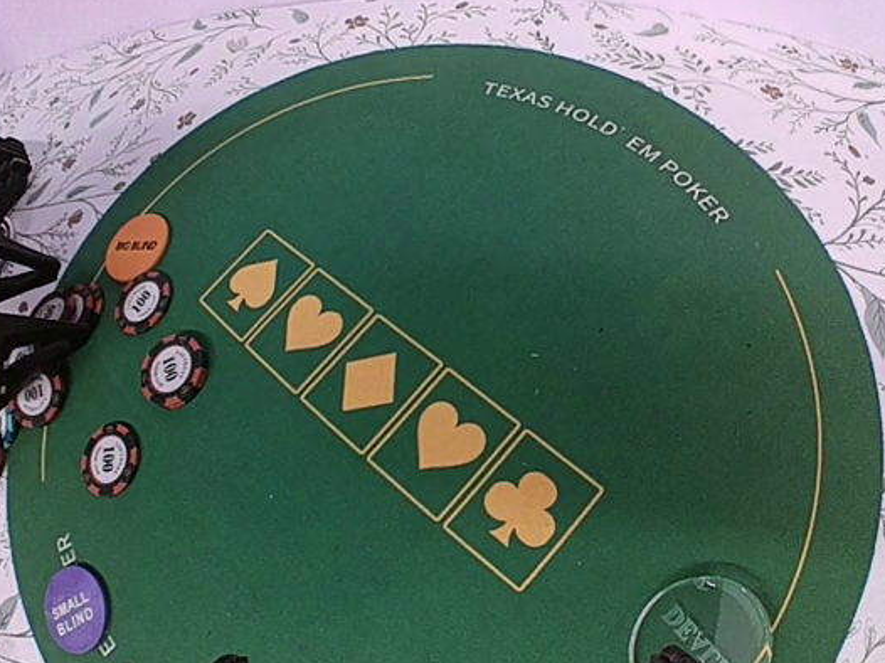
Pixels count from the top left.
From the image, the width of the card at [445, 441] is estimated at 5.6 centimeters.
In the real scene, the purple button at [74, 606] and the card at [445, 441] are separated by 21.2 centimeters, point to point.
